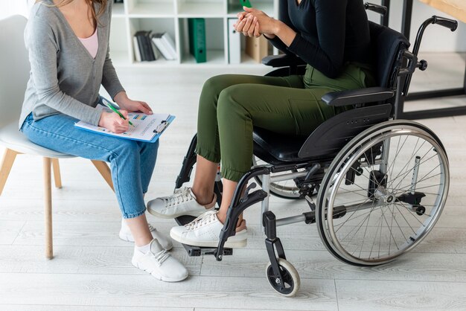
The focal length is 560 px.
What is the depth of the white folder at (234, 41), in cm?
378.7
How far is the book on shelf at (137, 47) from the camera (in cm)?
386.1
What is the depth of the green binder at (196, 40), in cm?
380.7
